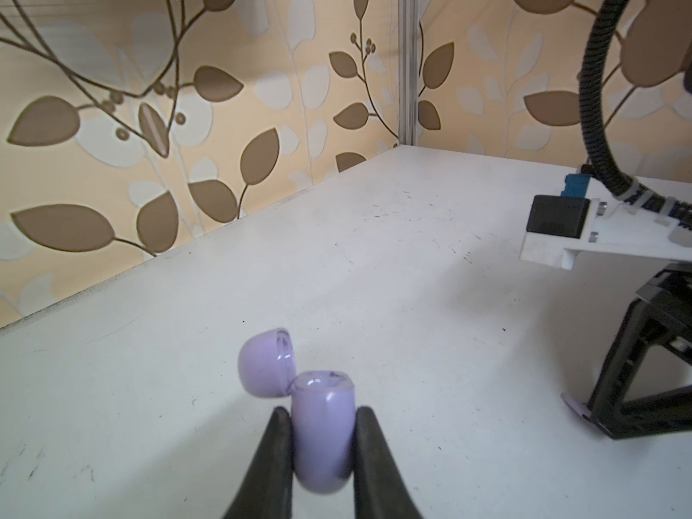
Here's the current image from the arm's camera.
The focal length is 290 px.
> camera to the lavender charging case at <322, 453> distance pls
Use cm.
8.0 centimetres
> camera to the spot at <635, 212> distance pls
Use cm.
19.7 centimetres
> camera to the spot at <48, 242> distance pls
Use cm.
39.6 centimetres
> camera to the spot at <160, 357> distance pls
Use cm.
29.7 centimetres
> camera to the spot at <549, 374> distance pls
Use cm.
24.4 centimetres
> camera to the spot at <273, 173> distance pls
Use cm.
60.3 centimetres
